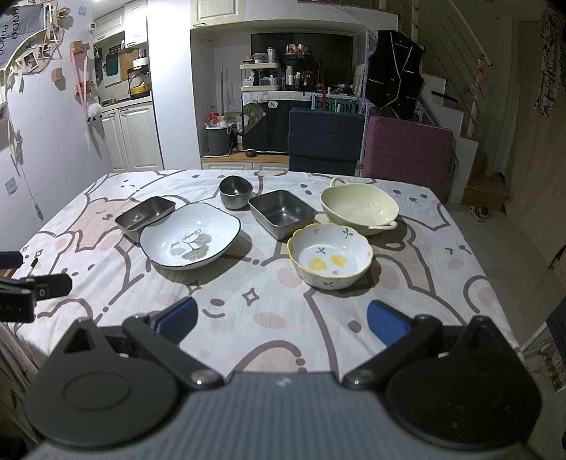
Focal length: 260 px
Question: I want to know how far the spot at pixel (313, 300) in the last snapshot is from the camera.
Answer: Approx. 31.5 centimetres.

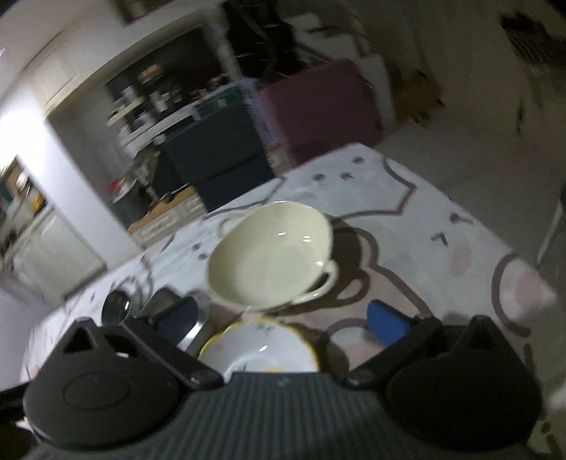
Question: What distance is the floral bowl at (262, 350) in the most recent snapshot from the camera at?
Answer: Approx. 28.8 centimetres.

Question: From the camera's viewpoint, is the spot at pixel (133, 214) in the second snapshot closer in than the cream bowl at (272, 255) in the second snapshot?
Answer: No.

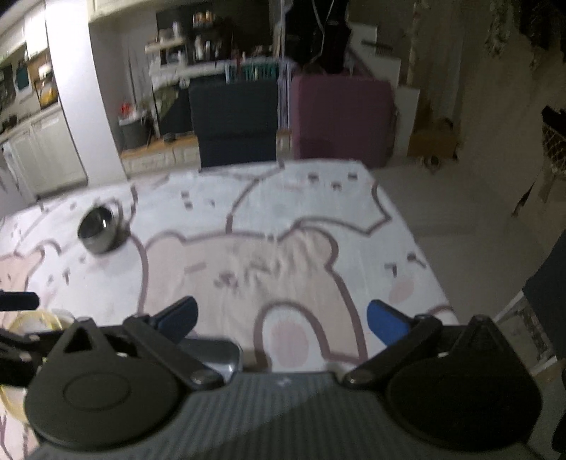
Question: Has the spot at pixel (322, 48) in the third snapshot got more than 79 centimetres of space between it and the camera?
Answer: Yes.

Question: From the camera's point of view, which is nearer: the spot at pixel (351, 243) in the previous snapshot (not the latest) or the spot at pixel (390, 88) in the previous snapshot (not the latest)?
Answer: The spot at pixel (351, 243) in the previous snapshot (not the latest).

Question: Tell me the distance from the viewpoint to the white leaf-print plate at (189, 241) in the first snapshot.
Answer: Approx. 42.2 centimetres.

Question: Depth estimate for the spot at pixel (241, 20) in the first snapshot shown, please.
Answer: Approx. 152.1 centimetres.

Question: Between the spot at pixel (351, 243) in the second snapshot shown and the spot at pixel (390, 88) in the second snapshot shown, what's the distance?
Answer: Approx. 261.2 centimetres.

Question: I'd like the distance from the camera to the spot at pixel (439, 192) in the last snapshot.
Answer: Approx. 184.9 centimetres.

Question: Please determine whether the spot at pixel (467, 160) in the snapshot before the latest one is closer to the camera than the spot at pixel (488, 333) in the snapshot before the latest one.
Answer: No.

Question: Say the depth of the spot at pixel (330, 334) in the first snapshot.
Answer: Approx. 27.5 centimetres.

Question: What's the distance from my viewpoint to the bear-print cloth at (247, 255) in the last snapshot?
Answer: Approx. 40.7 centimetres.

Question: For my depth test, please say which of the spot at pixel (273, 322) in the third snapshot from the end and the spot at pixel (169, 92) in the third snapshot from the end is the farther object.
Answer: The spot at pixel (169, 92) in the third snapshot from the end.

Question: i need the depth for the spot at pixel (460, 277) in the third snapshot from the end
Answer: Approx. 42.0 centimetres.

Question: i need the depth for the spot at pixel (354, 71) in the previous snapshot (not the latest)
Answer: Approx. 168.3 centimetres.

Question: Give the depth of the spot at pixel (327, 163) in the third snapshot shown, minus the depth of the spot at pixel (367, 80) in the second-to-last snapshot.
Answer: -129.7 centimetres.

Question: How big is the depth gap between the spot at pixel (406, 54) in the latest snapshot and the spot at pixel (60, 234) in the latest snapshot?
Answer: Approx. 111.8 centimetres.

